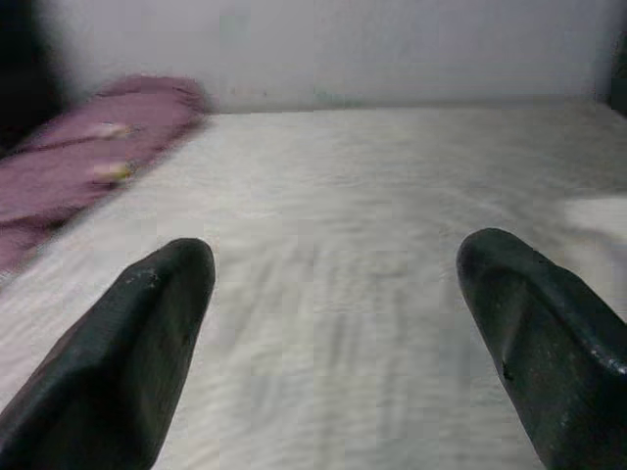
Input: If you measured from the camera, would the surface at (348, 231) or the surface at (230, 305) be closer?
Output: the surface at (230, 305)
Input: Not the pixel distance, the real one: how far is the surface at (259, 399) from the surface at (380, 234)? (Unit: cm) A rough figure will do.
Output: 39 centimeters
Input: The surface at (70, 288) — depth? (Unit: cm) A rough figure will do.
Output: 66 centimeters
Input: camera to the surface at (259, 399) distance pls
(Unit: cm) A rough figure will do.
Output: 47 centimeters
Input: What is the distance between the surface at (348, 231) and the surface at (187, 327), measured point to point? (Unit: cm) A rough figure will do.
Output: 69 centimeters
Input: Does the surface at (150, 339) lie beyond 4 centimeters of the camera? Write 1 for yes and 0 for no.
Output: 1
